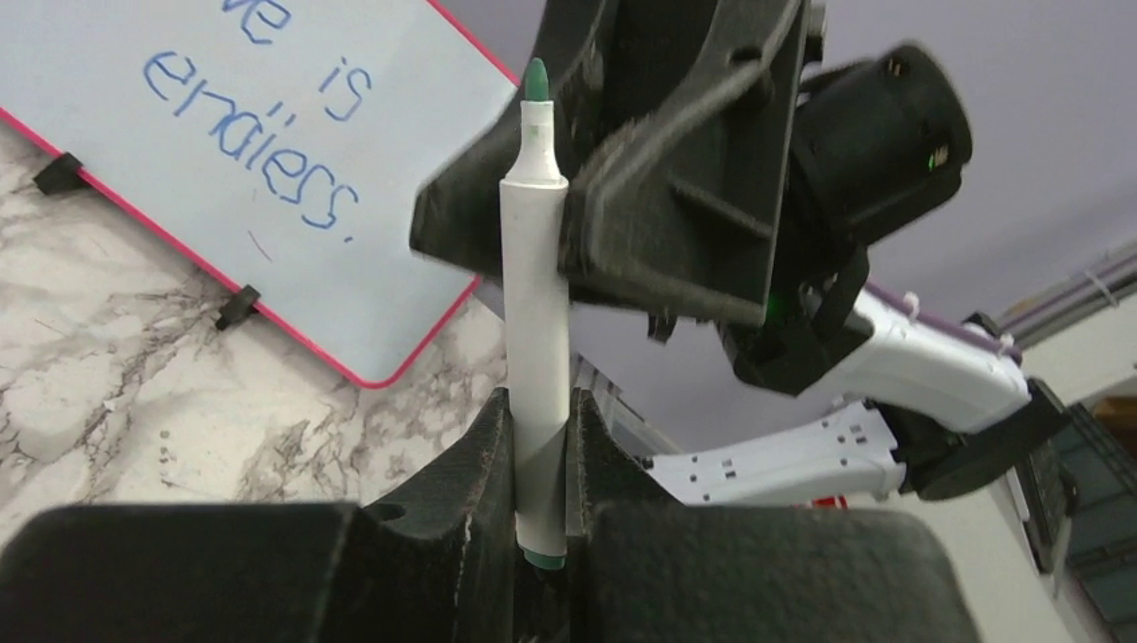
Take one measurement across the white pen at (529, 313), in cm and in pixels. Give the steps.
Actual span: about 1.2 cm
Endpoints: (505, 314), (568, 313)
Span in pixels = sqrt((568 - 505)^2 + (314 - 313)^2) = 63 px
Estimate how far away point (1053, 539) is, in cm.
57.5
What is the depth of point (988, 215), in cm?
61.3
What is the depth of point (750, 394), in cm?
78.9
